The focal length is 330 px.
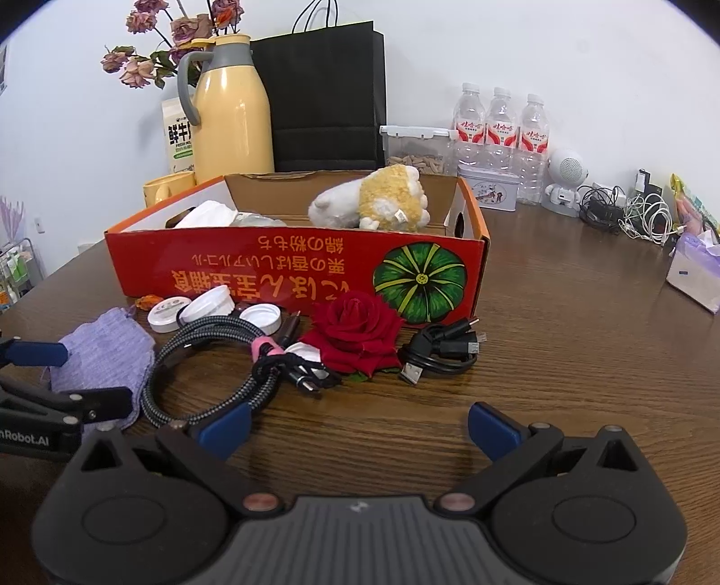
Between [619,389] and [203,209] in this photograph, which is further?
[203,209]

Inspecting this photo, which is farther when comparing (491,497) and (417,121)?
(417,121)

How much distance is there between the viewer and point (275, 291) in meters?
0.23

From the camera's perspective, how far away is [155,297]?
10.13 inches

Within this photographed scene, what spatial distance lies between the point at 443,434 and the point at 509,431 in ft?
0.23

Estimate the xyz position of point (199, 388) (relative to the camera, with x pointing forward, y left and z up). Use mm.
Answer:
(185, 99, -39)

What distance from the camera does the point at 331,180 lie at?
1.300 ft

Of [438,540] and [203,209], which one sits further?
[203,209]

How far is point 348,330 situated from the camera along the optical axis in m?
0.18

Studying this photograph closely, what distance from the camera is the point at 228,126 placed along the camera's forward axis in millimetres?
418

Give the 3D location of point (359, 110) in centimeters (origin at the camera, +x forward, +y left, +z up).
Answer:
(48.5, 0.3, 36.4)

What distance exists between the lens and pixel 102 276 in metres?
0.33

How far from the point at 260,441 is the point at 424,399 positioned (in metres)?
0.09

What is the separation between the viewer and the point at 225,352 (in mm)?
212

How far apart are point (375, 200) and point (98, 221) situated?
1.17m

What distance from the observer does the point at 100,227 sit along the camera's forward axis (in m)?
0.89

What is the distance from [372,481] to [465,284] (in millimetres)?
129

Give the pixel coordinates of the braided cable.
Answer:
(212, 360)
